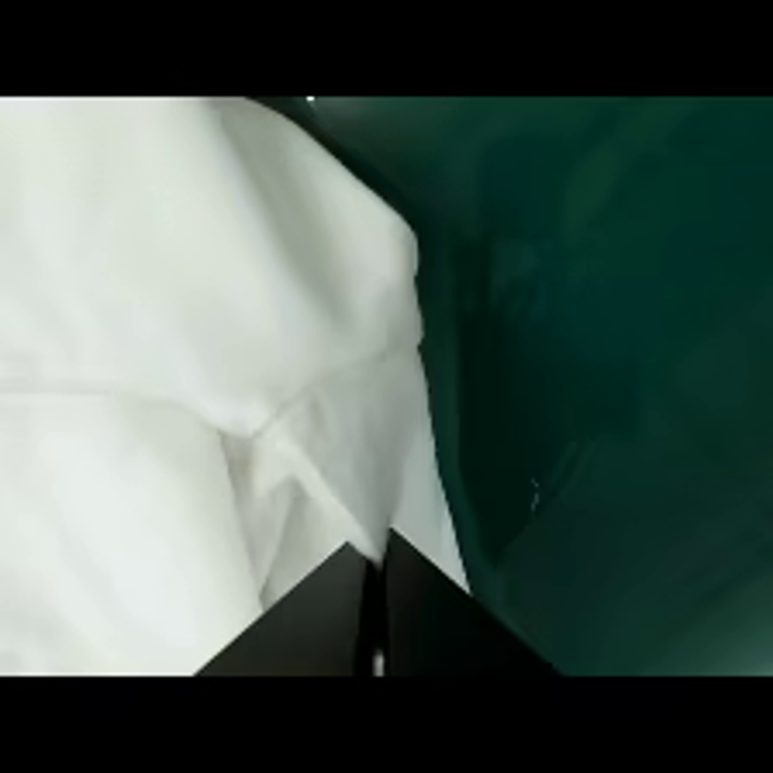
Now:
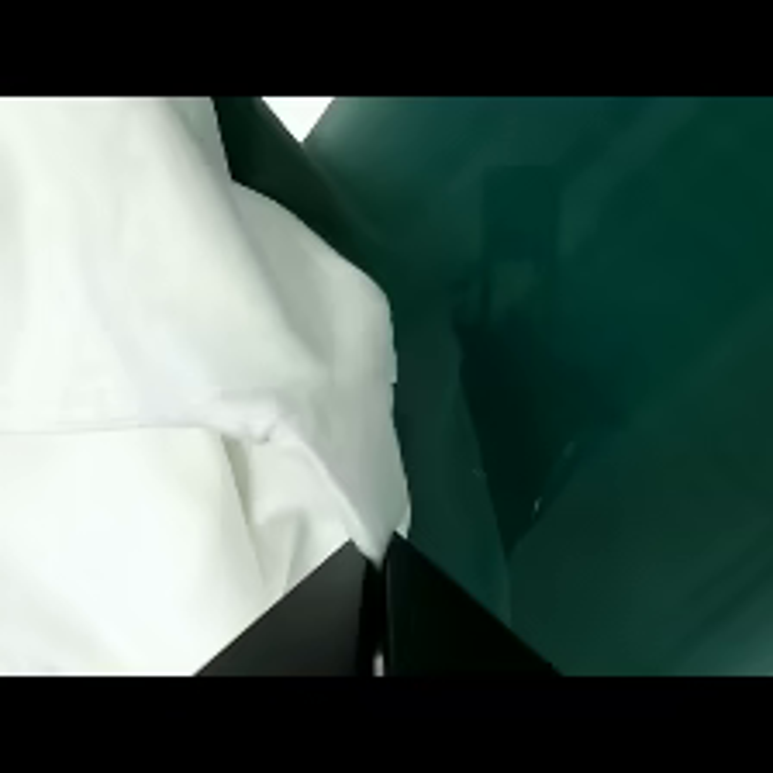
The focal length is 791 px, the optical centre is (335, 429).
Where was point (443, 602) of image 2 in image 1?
on the gripper
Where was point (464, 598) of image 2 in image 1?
on the gripper
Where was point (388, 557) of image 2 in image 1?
on the gripper
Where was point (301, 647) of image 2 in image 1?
on the gripper
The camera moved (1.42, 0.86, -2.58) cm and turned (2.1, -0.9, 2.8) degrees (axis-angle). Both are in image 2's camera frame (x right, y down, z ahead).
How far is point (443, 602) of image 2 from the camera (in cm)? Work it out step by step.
Same point in image 1: it moves with the camera, so can't triangulate
Depth ≈ 12.7 cm
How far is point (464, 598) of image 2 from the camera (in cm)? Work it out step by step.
Same point in image 1: it moves with the camera, so can't triangulate
Depth ≈ 12.9 cm
